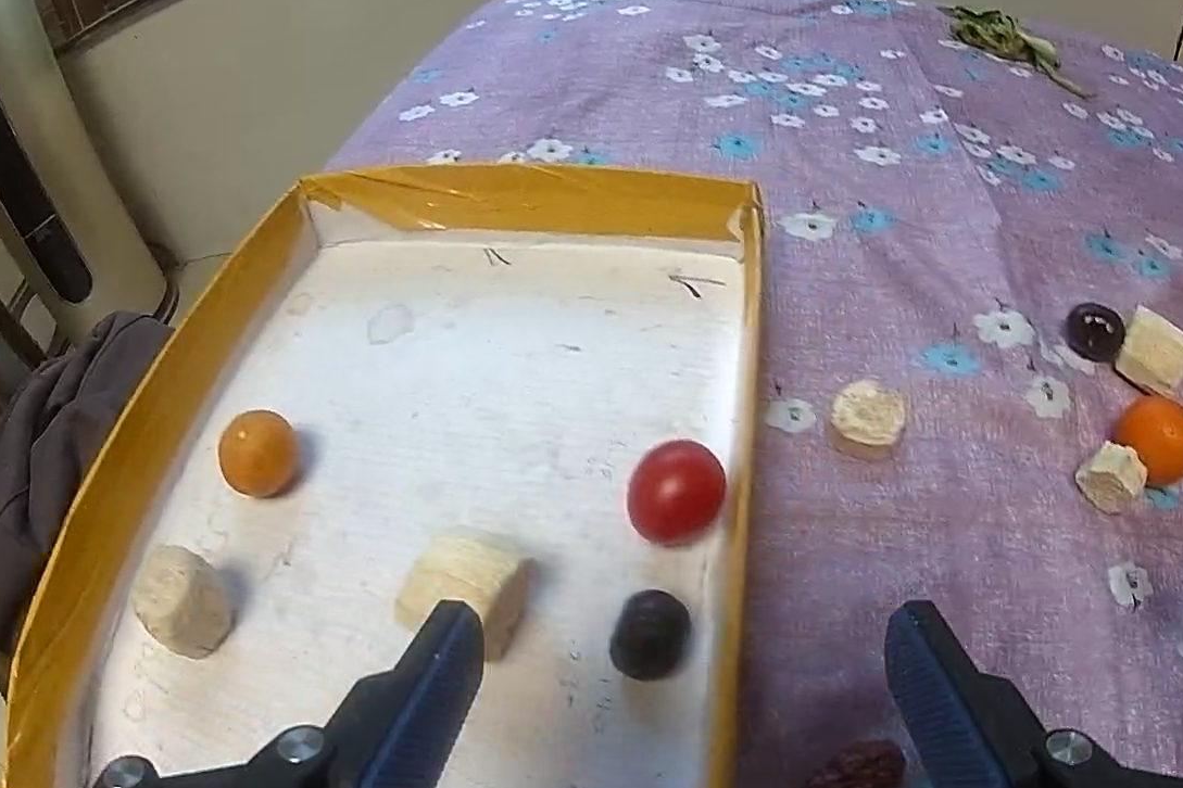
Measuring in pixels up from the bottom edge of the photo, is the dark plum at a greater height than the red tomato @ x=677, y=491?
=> no
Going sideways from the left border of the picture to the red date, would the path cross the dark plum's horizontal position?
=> yes
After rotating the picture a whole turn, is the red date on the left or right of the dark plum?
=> right
